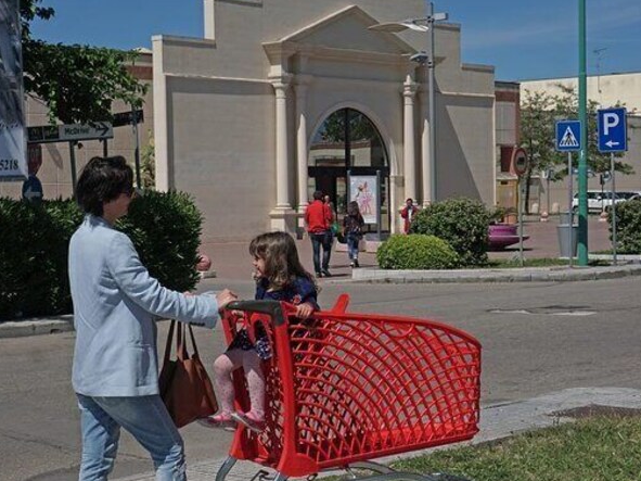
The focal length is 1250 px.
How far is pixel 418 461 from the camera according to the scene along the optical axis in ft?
26.0

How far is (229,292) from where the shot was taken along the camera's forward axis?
5.82m

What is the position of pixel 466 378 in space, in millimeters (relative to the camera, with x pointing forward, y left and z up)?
(6427, -755, -710)

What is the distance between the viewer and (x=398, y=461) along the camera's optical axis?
7.99 metres

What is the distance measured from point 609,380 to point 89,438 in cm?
749

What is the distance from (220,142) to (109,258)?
127 ft

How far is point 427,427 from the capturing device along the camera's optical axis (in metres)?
6.32

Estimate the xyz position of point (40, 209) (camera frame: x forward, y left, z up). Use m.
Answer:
(18.37, 4.14, 0.47)

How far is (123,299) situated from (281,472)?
107 cm

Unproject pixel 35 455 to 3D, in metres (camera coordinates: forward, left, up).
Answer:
(9.02, 2.08, -1.56)

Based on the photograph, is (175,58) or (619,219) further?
(175,58)

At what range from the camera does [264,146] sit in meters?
45.6

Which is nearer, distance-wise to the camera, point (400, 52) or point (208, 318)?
point (208, 318)

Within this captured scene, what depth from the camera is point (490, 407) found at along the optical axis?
10157 millimetres

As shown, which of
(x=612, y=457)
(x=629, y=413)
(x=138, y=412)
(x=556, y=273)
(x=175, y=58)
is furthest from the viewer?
(x=175, y=58)

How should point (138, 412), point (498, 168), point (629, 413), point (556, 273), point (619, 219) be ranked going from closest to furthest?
point (138, 412)
point (629, 413)
point (556, 273)
point (619, 219)
point (498, 168)

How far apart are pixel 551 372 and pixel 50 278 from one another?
8544mm

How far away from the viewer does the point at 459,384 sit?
6.48 m

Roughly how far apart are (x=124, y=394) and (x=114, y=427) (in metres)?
0.37

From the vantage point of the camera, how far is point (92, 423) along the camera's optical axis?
18.8 feet

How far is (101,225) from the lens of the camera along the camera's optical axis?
5722 mm

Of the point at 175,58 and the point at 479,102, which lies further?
the point at 479,102

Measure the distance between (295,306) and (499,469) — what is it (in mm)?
2559
